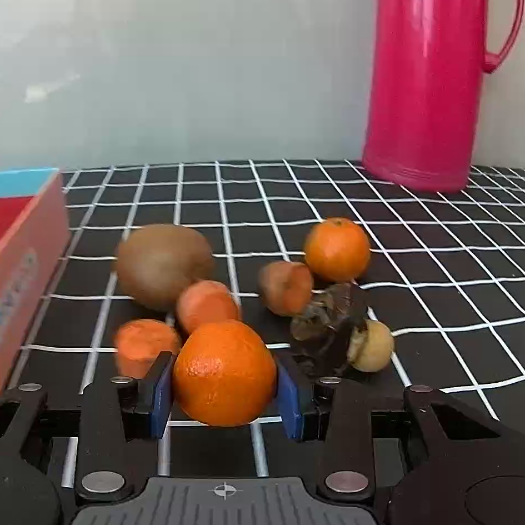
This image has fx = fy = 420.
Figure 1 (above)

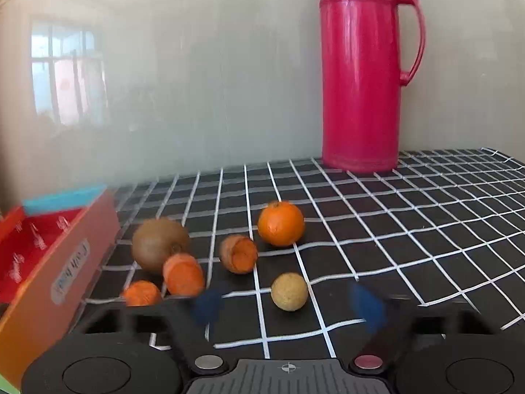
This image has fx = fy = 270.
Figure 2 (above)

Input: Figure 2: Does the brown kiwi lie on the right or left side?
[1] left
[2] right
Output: 1
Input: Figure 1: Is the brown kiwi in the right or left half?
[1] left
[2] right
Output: 1
